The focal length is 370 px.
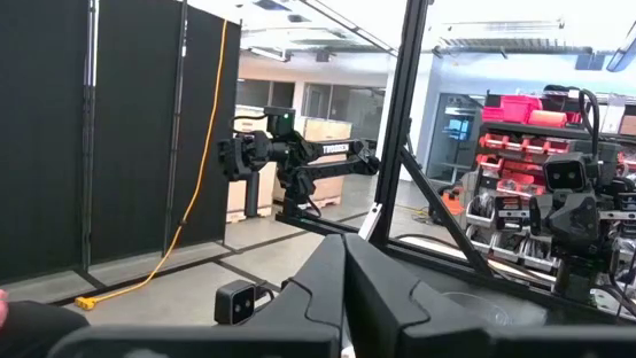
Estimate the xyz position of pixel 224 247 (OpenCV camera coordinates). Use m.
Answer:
(-0.785, 0.571, 3.064)

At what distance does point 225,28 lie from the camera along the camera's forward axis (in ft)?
8.846

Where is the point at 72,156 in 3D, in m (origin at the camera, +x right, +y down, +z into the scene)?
(-1.409, -0.129, 2.067)

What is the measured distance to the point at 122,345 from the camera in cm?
3.4

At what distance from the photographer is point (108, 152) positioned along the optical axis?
2217mm

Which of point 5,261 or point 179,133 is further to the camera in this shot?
point 179,133

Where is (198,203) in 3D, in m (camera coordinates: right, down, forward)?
(-0.917, 0.189, 2.793)

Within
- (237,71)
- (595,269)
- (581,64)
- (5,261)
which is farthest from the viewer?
(581,64)

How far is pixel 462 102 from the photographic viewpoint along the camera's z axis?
16.112ft

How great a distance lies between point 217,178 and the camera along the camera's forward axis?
2.889m

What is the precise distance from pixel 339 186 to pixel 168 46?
235.8 centimetres

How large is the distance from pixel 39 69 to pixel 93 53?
0.291 metres

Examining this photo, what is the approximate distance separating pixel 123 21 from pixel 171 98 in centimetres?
52.7

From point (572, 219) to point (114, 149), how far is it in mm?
2373

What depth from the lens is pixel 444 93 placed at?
196.67 inches

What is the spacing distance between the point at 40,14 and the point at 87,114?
1.755ft

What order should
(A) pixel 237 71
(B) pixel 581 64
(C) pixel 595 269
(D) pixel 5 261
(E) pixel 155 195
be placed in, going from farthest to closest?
(B) pixel 581 64, (A) pixel 237 71, (E) pixel 155 195, (D) pixel 5 261, (C) pixel 595 269

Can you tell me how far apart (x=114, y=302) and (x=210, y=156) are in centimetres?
120.6

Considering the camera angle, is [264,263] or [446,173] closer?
[264,263]

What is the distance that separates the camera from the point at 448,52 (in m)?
4.956

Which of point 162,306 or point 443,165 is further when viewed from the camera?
point 443,165

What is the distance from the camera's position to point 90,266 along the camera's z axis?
223.6cm

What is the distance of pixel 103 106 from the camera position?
2.153m
